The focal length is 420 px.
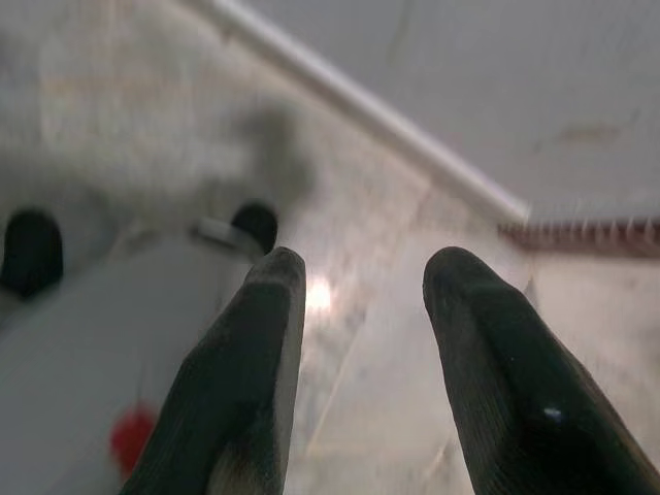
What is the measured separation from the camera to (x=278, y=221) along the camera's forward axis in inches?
24.25

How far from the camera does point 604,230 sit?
1.440ft

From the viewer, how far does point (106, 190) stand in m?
0.59

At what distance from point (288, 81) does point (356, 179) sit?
6.55 inches

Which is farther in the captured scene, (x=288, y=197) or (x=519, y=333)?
(x=288, y=197)

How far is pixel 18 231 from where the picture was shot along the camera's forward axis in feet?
1.86

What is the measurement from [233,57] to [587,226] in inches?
19.47

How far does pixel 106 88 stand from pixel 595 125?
0.59m

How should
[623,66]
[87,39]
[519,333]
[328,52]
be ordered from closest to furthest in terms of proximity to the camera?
[519,333] < [623,66] < [328,52] < [87,39]

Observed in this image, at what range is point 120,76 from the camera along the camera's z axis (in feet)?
1.89

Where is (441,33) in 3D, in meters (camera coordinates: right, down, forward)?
(0.085, -0.161, 0.318)

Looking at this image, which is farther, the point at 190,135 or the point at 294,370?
the point at 190,135

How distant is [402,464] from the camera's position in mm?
657

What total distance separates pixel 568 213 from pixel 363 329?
1.063 feet

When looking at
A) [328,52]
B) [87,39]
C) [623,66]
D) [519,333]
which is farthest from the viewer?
[87,39]

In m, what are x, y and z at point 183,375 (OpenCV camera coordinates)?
(-0.021, 0.019, 0.061)

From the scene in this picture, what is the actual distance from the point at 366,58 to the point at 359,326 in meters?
0.39

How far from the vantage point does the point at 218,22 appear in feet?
1.73

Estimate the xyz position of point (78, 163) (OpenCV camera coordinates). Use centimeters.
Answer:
(-35.2, -11.2, 58.0)

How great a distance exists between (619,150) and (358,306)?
0.40m

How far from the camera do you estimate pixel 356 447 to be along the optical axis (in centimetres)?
64.7

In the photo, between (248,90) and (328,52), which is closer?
(328,52)

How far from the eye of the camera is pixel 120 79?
1.888 ft
